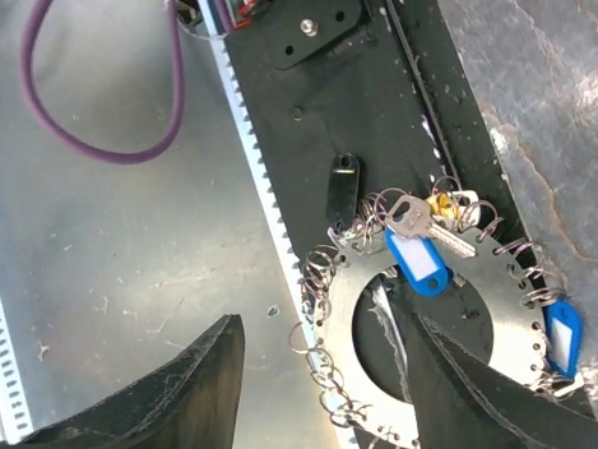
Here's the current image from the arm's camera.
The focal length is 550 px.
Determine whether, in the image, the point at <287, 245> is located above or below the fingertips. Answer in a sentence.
The point at <287, 245> appears above the fingertips in the image.
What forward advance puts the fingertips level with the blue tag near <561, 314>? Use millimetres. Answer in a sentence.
Measured along the approach axis, the fingertips are short of the blue tag near <561, 314> by 79mm.
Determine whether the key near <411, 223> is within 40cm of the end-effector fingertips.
Yes
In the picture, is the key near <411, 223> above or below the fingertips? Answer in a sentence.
The key near <411, 223> appears above the fingertips in the picture.
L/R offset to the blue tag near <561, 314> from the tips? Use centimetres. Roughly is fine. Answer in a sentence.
Measured sideways from the fingers, the position of the blue tag near <561, 314> is 12cm to the right.
